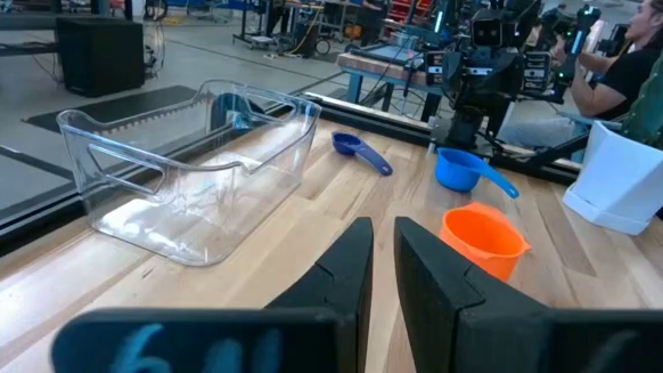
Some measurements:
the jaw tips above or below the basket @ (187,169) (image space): below
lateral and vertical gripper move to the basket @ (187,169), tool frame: left: 0.138 meters, down: 0.040 meters
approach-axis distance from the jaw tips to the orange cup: 0.269 meters
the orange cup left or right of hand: right
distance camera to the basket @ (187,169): 0.282 meters
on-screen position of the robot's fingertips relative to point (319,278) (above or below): above
